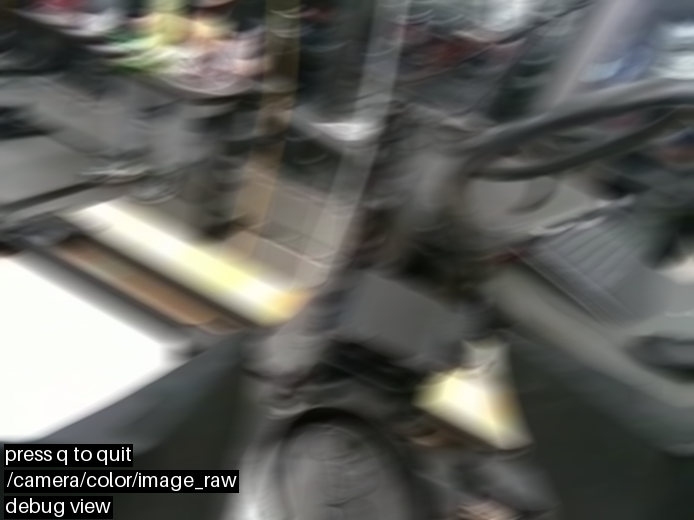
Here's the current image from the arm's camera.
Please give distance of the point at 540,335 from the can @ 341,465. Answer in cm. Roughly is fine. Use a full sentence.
The actual distance between the point at 540,335 and the can @ 341,465 is close to 53 cm.
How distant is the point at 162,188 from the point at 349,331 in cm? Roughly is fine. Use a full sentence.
The Euclidean distance from the point at 349,331 to the point at 162,188 measures 254 cm.
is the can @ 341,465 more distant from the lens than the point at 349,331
No
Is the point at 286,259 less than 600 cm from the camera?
Yes
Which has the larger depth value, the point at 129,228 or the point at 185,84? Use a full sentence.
From the camera's viewpoint, the farther of the point at 129,228 and the point at 185,84 is the point at 185,84.
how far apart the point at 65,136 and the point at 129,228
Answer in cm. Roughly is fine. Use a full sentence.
The estimated distance from the point at 129,228 to the point at 65,136 is 260 cm.
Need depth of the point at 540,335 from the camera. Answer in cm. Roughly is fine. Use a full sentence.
The point at 540,335 appears at a camera distance of 61 cm.
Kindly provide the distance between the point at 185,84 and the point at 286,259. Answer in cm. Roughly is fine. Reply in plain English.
Straight-line distance, the point at 185,84 to the point at 286,259: 97 cm.
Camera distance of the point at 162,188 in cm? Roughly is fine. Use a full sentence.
Along the camera's viewing axis, the point at 162,188 is 248 cm out.
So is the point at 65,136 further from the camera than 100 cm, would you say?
Yes
